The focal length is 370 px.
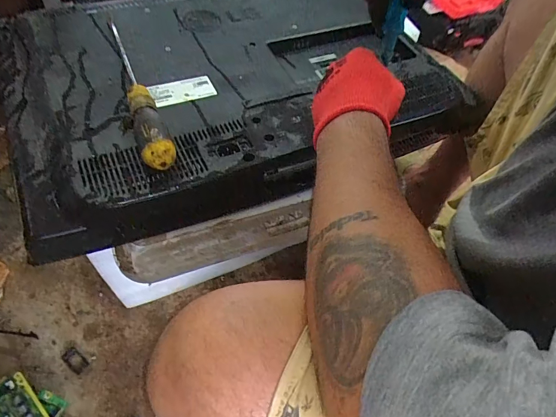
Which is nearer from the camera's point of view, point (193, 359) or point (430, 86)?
point (193, 359)

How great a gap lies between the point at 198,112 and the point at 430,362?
38.8 cm

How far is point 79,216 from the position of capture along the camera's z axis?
14.54 inches

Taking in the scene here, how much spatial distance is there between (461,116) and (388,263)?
443mm

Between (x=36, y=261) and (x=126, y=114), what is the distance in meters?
0.186

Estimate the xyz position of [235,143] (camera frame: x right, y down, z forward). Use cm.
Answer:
(-4.8, -7.4, 42.6)

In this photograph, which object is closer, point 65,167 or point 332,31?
point 65,167

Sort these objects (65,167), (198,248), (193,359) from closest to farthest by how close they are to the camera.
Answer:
(193,359)
(65,167)
(198,248)

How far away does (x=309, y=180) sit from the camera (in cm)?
48.7

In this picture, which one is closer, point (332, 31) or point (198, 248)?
point (198, 248)

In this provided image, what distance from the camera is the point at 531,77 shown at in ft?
1.650

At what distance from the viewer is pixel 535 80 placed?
498 mm

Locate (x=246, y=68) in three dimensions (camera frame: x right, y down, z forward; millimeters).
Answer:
(-41, -182, 490)

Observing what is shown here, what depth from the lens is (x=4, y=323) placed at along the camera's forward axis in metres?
0.643

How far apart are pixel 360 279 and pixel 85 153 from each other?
0.335m

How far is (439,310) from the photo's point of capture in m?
0.174

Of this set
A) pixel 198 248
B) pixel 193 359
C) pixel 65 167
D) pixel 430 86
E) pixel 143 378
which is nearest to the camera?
pixel 193 359

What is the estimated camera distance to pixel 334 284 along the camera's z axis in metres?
0.210

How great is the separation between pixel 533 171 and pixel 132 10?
0.553 meters

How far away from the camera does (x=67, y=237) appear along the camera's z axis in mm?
378

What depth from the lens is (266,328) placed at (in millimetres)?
228

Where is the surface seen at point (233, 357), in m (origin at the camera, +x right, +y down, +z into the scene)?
(-0.026, 0.087, 0.213)

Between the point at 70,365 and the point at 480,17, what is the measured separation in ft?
4.930
